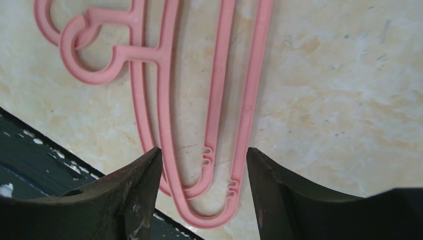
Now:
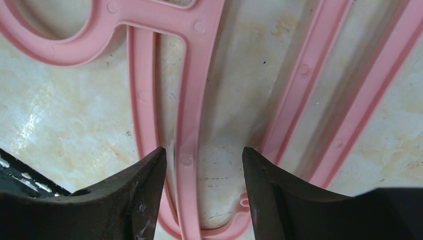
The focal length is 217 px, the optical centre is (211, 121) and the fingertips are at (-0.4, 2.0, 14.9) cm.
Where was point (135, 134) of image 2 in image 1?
[137, 124]
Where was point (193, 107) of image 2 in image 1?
[164, 101]
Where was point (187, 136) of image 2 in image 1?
[164, 120]
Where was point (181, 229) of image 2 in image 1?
[169, 186]
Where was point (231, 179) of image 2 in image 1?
[199, 145]
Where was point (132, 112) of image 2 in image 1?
[135, 111]
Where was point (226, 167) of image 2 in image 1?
[194, 137]
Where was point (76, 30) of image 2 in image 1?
[104, 66]
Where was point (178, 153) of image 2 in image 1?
[161, 131]
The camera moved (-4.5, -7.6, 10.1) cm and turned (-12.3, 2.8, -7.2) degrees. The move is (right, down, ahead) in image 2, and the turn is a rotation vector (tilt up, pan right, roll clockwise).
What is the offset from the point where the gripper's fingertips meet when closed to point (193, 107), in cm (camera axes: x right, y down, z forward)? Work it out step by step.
Same point in image 1: (164, 101)
Lens distortion: small
With the camera's turn undone = (164, 101) rotated by (12.3, -2.8, 7.2) degrees = (156, 45)
Disparity in y = 45 - 107 = -62 px
Pixels from centre = 45 - 121 = -76 px
Depth = (focal length × move down - pixels from centre × move ahead) / disparity = (217 × (-7.6) - (-76) × 10.1) / (-62) = (-1649.2 - (-767.6)) / (-62) = -881.6 / (-62) = 14.2 cm
Right of the camera = (x - centre x) × depth / focal length = (193 - 211) × 14.2 / 217 = -1.2 cm
Down from the camera = (y - centre y) × depth / focal length = (107 - 121) × 14.2 / 217 = -0.9 cm
Offset = (right, down, depth) - fingertips = (-1.2, -0.9, 14.2) - (-0.4, 2.0, 14.9) = (-0.8, -2.9, -0.7) cm
Between the fingers? no
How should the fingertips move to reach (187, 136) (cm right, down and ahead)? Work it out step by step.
Same point in image 1: (164, 120)
Lens distortion: small
With the camera's turn undone = (164, 120) rotated by (12.3, -2.8, 7.2) degrees = (155, 66)
Disparity in y = 66 - 136 = -70 px
Pixels from centre = 66 - 121 = -55 px
Depth = (focal length × move down - pixels from centre × move ahead) / disparity = (217 × (-7.6) - (-55) × 10.1) / (-70) = (-1649.2 - (-555.5)) / (-70) = -1093.7 / (-70) = 15.6 cm
Right of the camera = (x - centre x) × depth / focal length = (187 - 211) × 15.6 / 217 = -1.7 cm
Down from the camera = (y - centre y) × depth / focal length = (136 - 121) × 15.6 / 217 = 1.1 cm
Offset = (right, down, depth) - fingertips = (-1.7, 1.1, 15.6) - (-0.4, 2.0, 14.9) = (-1.3, -0.9, 0.7) cm
Between the fingers? maybe
